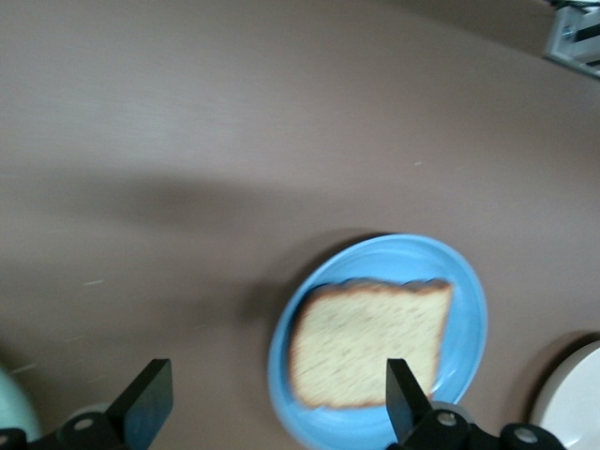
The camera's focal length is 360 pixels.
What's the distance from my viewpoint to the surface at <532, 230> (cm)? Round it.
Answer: 36 centimetres.
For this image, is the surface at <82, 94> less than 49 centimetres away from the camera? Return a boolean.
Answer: True
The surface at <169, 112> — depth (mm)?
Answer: 243 millimetres.
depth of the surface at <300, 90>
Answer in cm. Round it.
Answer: 27 centimetres.
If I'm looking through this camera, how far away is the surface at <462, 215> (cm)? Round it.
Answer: 33 centimetres.
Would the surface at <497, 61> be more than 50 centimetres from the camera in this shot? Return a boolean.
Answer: False
